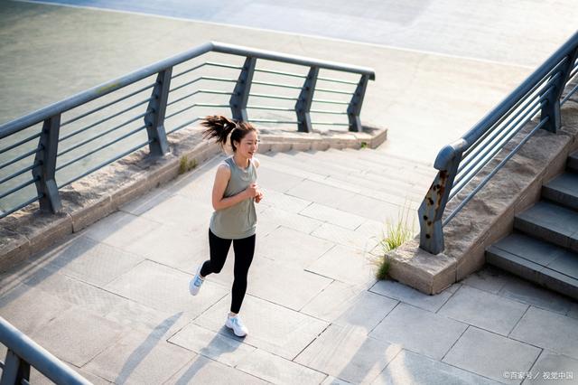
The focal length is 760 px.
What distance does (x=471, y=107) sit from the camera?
1614cm

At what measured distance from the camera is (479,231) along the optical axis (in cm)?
698

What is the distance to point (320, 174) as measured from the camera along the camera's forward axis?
31.3 ft

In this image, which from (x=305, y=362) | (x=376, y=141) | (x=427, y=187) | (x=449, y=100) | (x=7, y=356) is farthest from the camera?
(x=449, y=100)

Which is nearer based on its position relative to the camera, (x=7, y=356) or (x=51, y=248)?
(x=7, y=356)

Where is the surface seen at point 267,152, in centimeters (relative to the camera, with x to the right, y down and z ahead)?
(-29, -54, 1031)

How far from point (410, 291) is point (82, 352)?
2792mm

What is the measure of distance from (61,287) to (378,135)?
27.7 feet

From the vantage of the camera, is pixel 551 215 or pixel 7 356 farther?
pixel 551 215

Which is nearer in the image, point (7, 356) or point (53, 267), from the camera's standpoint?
point (7, 356)

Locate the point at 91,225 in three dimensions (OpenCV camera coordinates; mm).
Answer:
(-1944, 325, 7520)

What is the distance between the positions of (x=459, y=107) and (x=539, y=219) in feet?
30.0

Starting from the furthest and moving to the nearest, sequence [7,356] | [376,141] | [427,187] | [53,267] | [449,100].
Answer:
[449,100] → [376,141] → [427,187] → [53,267] → [7,356]

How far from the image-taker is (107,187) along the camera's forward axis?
7.85 metres

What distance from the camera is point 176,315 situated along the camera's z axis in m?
6.14

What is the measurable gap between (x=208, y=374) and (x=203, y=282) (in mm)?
1288

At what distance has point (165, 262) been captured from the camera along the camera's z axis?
22.6ft

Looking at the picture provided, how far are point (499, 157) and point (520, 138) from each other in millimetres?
431

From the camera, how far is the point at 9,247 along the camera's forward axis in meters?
6.67

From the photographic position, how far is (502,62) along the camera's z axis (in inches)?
729

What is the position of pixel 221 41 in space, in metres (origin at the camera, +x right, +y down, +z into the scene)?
(-1.67, -3.76, 18.97)

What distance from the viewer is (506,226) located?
7297 mm

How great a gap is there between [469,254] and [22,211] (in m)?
4.23
